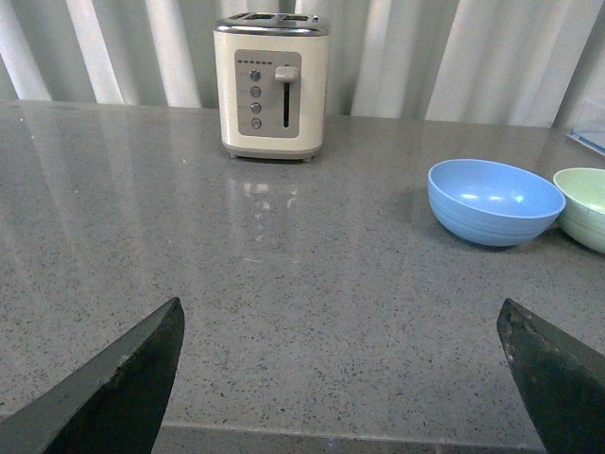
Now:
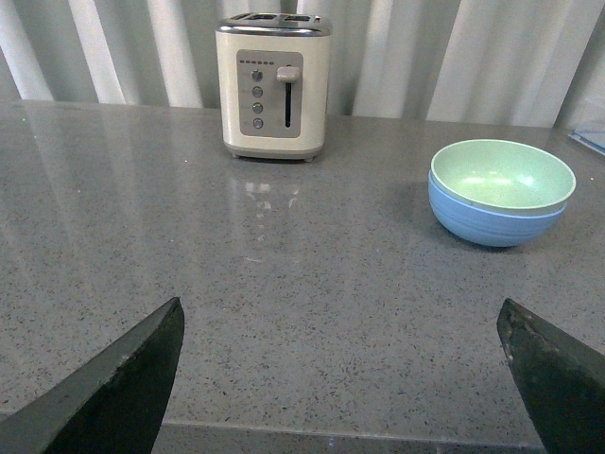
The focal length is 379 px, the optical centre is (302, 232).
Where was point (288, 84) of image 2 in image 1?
[287, 84]
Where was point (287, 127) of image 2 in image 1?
[286, 127]
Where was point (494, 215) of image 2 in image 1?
[493, 215]
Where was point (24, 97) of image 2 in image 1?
[21, 98]
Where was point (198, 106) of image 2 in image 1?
[197, 106]
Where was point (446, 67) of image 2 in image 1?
[445, 67]
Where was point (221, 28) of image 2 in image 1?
[219, 28]
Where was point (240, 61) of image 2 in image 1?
[238, 61]
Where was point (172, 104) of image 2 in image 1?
[171, 104]
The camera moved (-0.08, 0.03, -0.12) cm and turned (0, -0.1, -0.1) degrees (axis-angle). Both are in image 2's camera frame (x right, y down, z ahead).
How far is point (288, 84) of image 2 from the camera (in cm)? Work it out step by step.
Match in image 1: (287, 84)
Lens distortion: small
Corrected for the turn = (287, 84) rotated by (0, 0.1, 0.1) degrees = (288, 84)
Shift in x = 288 - 288 = 0 px, too small to triangulate
Depth by eye ≈ 48.5 cm
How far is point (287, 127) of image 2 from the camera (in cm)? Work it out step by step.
Match in image 1: (286, 127)
Lens distortion: small
Corrected for the turn = (286, 127) rotated by (0, 0.1, 0.1) degrees = (287, 127)
Shift in x = 287 - 287 = 0 px, too small to triangulate
Depth by eye ≈ 51.7 cm
